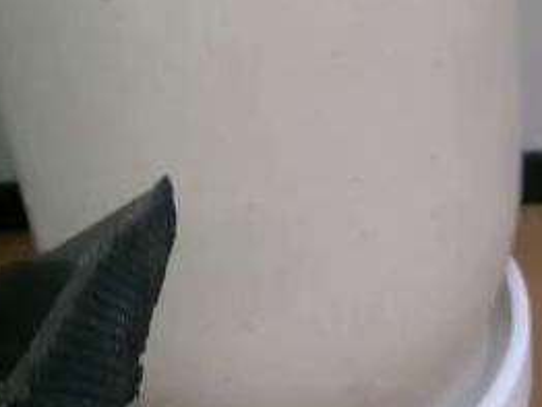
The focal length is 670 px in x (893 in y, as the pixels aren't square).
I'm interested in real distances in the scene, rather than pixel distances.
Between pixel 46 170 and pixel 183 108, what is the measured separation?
12.0 cm

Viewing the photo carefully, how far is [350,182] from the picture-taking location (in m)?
0.392

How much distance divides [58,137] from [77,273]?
35.5cm

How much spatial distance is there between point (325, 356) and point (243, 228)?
8.5 centimetres

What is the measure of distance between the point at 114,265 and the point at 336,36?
0.281 meters

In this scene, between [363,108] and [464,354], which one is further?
[464,354]

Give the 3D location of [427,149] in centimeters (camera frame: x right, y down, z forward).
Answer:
(9.6, -2.5, 40.1)

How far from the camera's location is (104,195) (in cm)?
42.2

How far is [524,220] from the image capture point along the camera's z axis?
2.909 feet

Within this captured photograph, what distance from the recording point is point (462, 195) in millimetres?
425

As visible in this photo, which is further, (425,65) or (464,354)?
(464,354)

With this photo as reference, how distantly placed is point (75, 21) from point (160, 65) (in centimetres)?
5.2

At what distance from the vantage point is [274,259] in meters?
0.406

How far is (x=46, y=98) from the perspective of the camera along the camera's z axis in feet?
1.406

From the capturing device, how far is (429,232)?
41.9cm

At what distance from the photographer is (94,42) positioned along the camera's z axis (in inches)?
15.30

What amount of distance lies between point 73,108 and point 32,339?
345 mm

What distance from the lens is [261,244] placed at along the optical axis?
0.404 meters

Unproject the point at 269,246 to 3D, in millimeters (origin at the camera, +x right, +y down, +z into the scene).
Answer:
(1, 19, 403)

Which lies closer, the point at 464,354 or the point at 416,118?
the point at 416,118

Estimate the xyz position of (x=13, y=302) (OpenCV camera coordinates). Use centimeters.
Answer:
(-3.3, 1.0, 9.4)
